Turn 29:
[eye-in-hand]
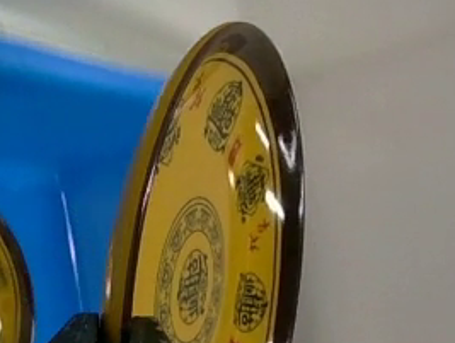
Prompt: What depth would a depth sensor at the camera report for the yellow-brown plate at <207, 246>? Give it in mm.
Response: 211 mm.

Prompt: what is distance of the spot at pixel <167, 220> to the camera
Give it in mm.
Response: 182 mm.

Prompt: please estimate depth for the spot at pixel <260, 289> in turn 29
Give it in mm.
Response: 239 mm.

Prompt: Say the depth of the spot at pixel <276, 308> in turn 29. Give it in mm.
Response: 244 mm.

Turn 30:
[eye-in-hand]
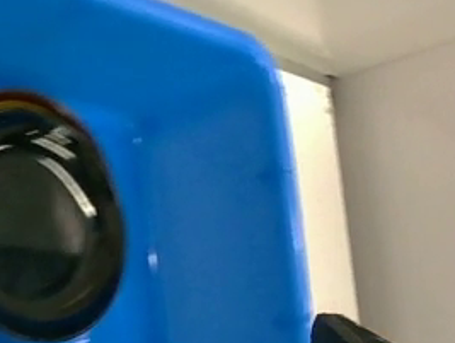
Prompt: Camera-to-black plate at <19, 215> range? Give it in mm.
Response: 404 mm.

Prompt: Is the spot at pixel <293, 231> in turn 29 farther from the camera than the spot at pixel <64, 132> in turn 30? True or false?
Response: False.

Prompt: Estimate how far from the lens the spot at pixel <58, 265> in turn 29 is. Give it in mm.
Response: 462 mm.

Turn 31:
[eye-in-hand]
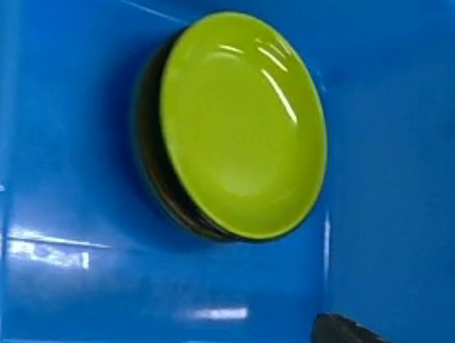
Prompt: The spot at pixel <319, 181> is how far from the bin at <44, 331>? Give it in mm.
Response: 224 mm.

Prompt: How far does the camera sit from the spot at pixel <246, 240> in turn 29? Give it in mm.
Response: 234 mm.

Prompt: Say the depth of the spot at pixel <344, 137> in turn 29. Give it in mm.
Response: 825 mm.

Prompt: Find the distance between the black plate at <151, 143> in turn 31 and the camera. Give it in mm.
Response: 421 mm.

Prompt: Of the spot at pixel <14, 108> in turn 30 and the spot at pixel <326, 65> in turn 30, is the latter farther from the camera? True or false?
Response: True.

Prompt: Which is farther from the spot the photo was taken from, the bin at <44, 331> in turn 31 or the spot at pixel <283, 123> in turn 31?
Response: The spot at pixel <283, 123> in turn 31.

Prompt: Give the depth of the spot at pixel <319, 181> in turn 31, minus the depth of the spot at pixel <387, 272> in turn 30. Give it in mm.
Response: -381 mm.

